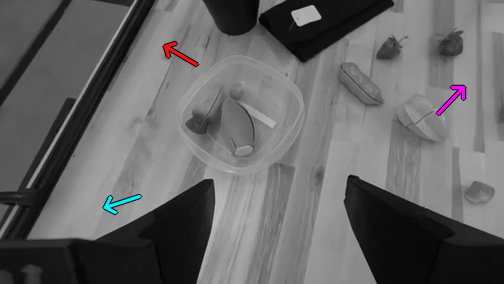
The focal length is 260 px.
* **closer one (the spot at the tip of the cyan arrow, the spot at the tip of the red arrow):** the spot at the tip of the cyan arrow
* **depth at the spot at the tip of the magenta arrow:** 16.4 inches
